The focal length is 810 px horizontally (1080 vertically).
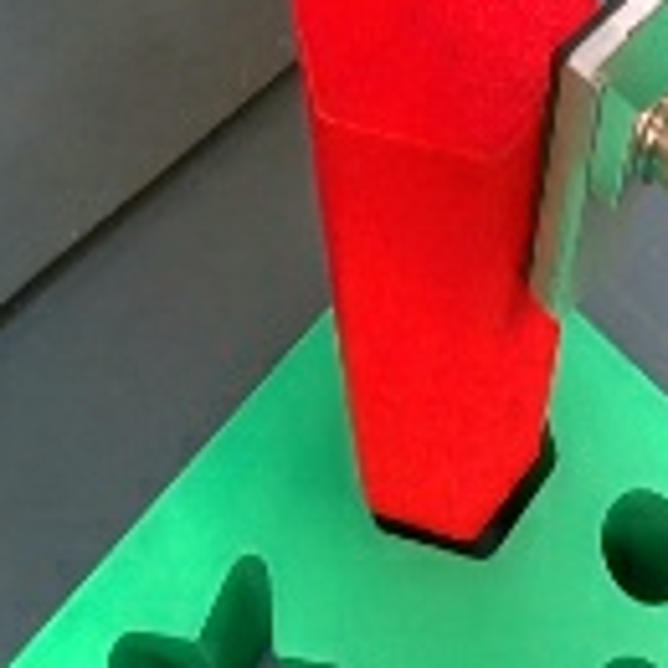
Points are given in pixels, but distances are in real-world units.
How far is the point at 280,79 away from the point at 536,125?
23.4 centimetres

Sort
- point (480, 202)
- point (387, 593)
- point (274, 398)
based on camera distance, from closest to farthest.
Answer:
point (480, 202), point (387, 593), point (274, 398)

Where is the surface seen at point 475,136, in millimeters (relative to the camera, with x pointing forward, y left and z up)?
(110, -20, 20)

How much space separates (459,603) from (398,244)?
8.7 cm

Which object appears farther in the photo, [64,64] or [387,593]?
[64,64]

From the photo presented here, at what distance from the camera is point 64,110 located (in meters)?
0.293

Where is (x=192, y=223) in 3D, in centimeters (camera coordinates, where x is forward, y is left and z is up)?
(30.5, 5.2, 3.1)

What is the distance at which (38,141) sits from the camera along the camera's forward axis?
0.952 ft

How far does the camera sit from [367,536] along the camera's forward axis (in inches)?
7.71

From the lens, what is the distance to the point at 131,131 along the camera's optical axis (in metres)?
0.304

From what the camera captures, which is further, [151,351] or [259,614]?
[151,351]

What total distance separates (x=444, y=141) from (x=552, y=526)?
0.346 feet

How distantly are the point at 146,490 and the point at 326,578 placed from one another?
3.55 inches

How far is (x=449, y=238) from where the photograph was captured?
4.70 inches

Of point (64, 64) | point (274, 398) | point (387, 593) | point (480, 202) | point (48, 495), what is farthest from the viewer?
point (64, 64)

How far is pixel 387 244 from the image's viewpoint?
0.125 metres

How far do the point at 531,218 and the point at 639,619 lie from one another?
95 mm

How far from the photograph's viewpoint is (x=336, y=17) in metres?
0.124

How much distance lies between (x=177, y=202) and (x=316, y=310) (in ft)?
0.218

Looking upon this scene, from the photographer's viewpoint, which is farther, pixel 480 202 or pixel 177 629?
pixel 177 629

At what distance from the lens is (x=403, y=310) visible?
13.4 centimetres

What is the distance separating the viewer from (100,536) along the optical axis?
0.257 meters

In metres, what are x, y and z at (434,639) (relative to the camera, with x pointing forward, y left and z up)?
(0.184, -0.023, -0.053)
